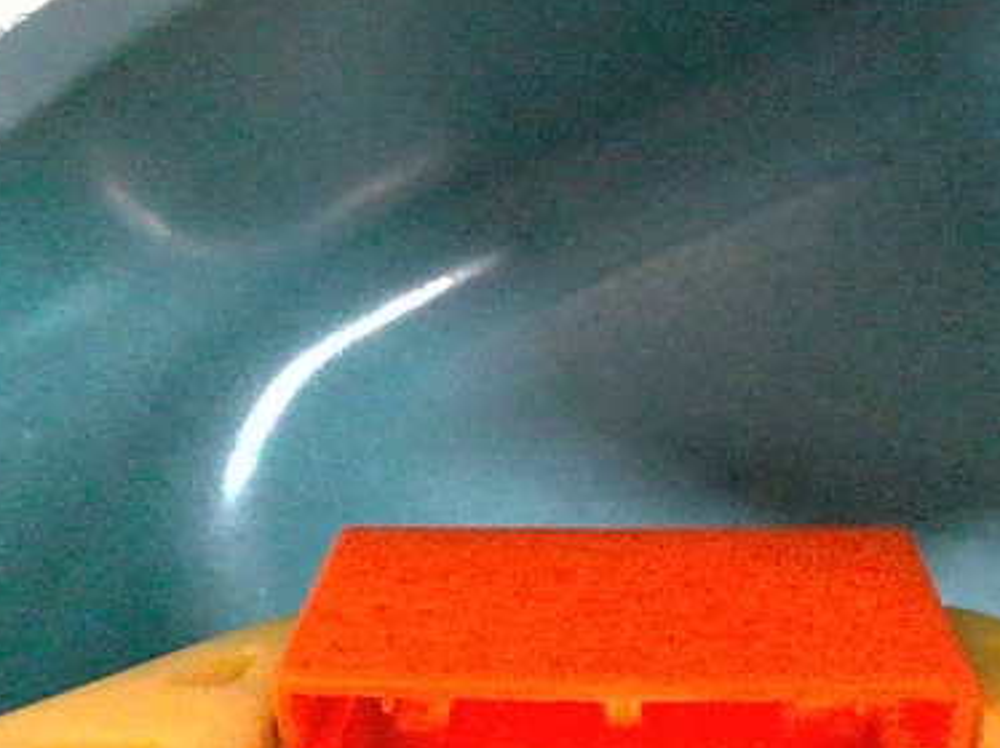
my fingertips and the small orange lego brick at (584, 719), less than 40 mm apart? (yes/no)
yes
